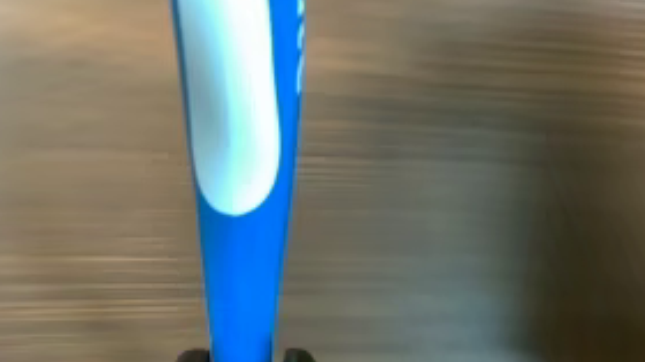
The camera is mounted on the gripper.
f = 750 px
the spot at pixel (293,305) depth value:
228 millimetres.
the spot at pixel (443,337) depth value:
247 millimetres.
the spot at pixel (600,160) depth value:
239 millimetres.
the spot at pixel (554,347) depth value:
261 millimetres.
